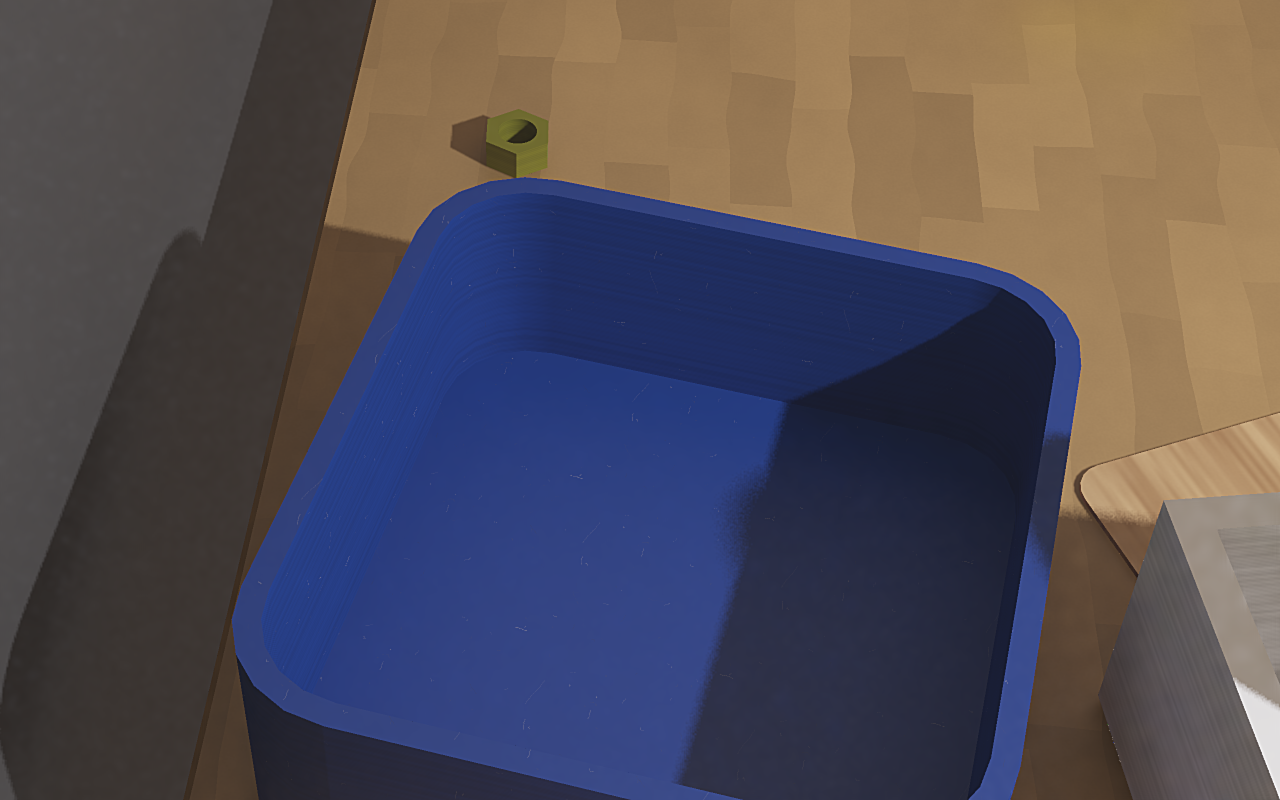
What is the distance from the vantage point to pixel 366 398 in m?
0.517

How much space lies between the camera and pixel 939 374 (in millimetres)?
578

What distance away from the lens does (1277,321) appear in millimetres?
636

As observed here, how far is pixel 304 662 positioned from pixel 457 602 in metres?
0.049

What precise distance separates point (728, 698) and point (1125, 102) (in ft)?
0.935

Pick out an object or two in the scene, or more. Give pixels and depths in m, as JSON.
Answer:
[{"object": "bin", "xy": [665, 518], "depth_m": 0.569}]

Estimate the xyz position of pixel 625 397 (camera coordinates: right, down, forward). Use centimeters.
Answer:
(-0.4, -0.1, 59.9)

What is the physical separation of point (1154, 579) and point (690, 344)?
157mm

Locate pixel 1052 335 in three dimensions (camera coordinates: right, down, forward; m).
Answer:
(0.104, -0.016, 0.538)

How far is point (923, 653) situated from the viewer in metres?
0.541

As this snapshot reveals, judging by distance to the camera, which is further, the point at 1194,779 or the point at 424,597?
the point at 424,597

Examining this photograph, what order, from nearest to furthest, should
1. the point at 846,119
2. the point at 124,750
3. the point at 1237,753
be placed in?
the point at 1237,753 < the point at 124,750 < the point at 846,119

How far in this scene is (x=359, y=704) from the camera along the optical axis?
20.59 inches

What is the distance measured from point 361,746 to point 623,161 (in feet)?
0.906

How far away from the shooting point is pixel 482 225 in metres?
0.570

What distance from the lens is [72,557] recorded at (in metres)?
0.561

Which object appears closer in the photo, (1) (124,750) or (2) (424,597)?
(2) (424,597)

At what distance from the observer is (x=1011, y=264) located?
64.9 cm
